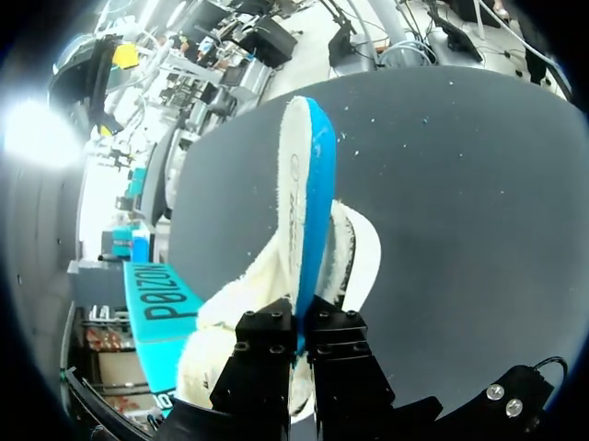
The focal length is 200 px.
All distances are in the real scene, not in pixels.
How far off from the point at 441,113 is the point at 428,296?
16.0 cm

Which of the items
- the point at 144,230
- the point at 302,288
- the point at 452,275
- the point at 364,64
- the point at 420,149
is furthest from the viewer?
the point at 144,230

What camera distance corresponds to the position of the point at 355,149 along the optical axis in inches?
6.83

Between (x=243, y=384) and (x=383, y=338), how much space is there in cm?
13.4

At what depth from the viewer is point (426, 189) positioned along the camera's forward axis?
13.0 centimetres

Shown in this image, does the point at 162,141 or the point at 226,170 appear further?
the point at 162,141

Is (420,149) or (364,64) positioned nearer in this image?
(420,149)

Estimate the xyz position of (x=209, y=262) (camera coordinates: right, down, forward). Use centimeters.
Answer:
(-16.4, 6.6, 32.1)

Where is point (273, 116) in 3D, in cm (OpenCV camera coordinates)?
(-4.0, -16.8, 26.2)

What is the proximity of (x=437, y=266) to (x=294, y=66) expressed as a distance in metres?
2.054

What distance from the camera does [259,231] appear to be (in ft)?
0.794

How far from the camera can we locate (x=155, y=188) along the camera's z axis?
3.008ft

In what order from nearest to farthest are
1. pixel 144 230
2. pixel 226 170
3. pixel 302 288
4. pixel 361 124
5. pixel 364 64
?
pixel 302 288 → pixel 361 124 → pixel 226 170 → pixel 364 64 → pixel 144 230

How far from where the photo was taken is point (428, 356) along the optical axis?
4.21 inches

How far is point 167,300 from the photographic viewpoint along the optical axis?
0.283 meters

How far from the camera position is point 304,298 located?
9.0 cm

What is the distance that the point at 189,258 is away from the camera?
0.388 meters

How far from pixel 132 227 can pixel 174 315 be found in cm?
176.5

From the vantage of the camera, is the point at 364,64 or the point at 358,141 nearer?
the point at 358,141

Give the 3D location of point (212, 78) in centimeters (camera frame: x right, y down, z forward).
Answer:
(-91.2, -152.9, 142.8)

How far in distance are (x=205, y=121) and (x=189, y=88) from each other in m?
1.118

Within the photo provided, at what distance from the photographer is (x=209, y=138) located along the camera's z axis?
416 millimetres

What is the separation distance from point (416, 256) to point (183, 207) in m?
0.520
